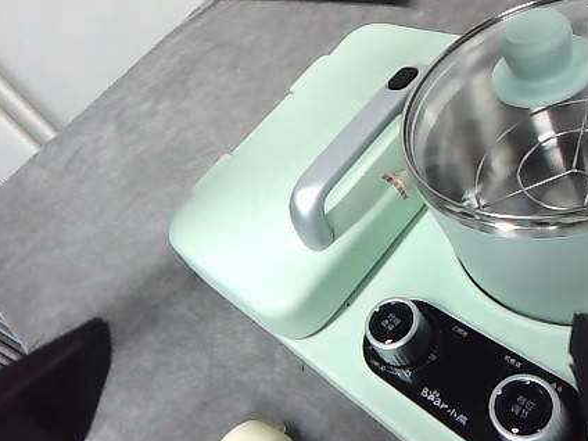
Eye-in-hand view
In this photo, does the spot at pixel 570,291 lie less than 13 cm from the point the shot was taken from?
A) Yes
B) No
B)
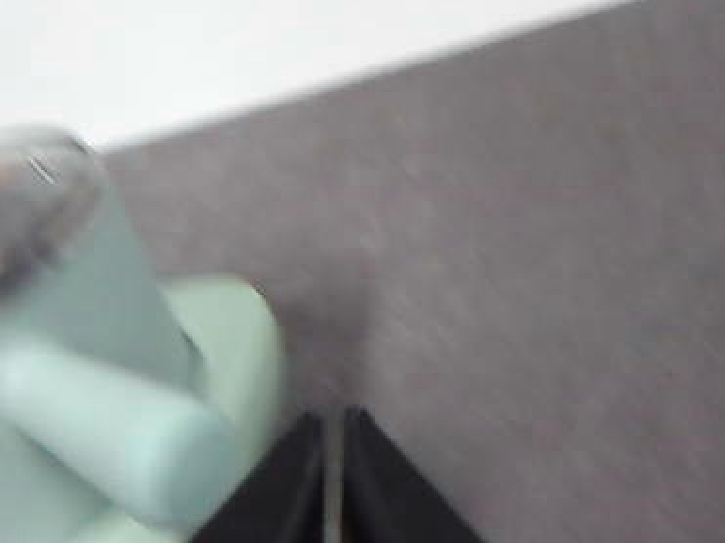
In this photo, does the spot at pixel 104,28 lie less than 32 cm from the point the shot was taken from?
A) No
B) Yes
A)
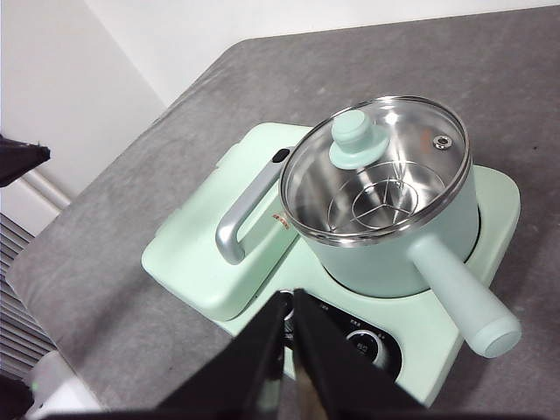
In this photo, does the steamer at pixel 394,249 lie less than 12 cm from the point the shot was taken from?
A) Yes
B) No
B)
